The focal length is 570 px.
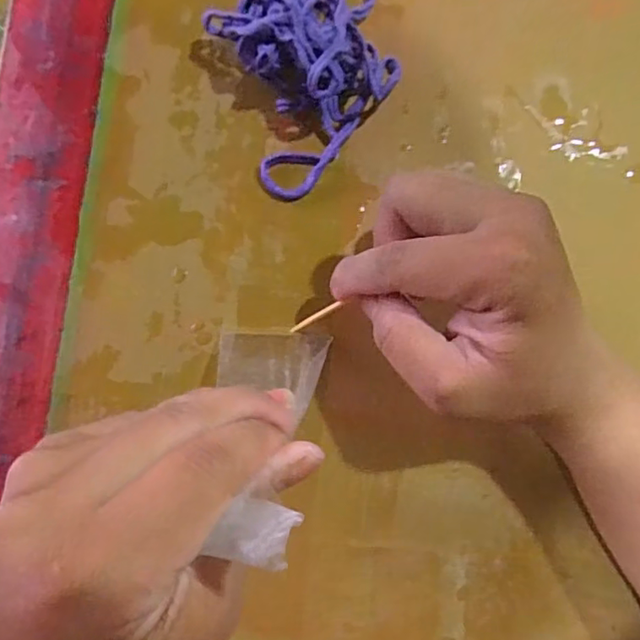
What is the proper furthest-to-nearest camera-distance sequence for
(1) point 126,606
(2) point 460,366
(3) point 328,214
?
(3) point 328,214
(2) point 460,366
(1) point 126,606

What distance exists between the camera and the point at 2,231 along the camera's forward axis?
0.24 metres

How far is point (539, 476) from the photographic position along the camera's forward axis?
22.9cm

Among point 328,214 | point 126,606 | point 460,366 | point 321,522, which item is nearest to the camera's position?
point 126,606

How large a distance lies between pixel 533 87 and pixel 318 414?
177 millimetres

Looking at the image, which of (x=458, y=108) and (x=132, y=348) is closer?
(x=132, y=348)

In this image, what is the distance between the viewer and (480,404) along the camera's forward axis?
0.600 ft

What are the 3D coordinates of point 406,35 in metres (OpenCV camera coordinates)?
(0.039, -0.127, 0.265)

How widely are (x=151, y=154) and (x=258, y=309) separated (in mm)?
79

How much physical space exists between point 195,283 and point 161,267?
15 millimetres

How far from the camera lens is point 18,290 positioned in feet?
0.77

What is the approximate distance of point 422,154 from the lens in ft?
0.83

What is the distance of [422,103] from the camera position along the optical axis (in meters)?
0.26

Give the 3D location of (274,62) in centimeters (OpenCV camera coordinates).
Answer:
(-1.7, -10.1, 23.7)

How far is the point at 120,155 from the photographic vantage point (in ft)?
0.81

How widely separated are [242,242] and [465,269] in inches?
3.99

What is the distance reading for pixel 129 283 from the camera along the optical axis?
0.24m

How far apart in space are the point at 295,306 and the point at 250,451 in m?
0.10

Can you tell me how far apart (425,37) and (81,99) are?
0.496ft

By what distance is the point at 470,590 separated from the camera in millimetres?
218

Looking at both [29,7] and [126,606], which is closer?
[126,606]

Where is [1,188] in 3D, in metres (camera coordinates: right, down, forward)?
(-0.127, -0.052, 0.242)

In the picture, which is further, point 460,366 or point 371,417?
point 371,417
